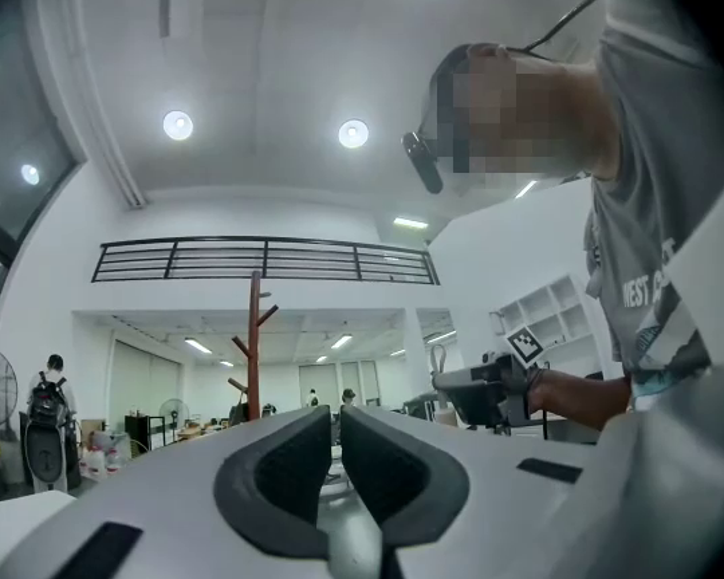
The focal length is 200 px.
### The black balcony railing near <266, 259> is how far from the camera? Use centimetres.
Its depth is about 290.3 centimetres.

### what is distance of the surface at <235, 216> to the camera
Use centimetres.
316.5 centimetres from the camera.

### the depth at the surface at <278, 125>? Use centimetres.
Looks like 319.7 centimetres.

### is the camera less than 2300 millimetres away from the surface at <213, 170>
no

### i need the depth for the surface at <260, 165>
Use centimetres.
About 379.7 centimetres.

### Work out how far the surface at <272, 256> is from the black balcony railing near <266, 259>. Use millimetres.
My estimate is 127 millimetres.

